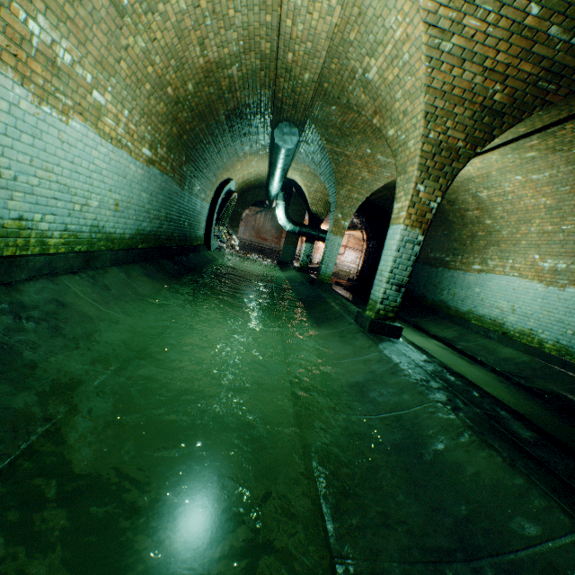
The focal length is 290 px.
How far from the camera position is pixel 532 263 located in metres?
7.71

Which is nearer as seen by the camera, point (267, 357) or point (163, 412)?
point (163, 412)

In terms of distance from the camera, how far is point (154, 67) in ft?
14.1

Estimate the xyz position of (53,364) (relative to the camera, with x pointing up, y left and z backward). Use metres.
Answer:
(-0.61, 1.85, -2.28)

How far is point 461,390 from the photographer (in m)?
3.21

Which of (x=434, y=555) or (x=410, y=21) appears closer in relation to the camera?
(x=434, y=555)

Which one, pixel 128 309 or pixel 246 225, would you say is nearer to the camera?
pixel 128 309

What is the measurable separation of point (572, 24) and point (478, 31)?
37.0 inches

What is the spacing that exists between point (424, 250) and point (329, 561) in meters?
13.2

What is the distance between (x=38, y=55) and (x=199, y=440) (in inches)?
144

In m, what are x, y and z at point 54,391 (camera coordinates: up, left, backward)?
(-0.72, 1.62, -2.00)

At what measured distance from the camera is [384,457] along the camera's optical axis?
2164mm

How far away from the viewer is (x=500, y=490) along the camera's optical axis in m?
1.80

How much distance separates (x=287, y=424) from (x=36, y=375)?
1.97 meters

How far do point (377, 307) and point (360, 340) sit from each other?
77 centimetres

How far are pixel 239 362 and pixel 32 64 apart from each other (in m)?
3.54

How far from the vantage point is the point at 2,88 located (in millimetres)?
2408

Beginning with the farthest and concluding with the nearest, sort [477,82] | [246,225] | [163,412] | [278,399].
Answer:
[246,225] → [477,82] → [278,399] → [163,412]

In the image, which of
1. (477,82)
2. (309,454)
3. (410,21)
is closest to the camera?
(309,454)

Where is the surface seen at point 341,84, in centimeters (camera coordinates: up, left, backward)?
(383, -103, -544)

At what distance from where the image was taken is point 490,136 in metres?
4.25

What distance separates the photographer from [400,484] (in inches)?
75.8

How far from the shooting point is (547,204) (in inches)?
278
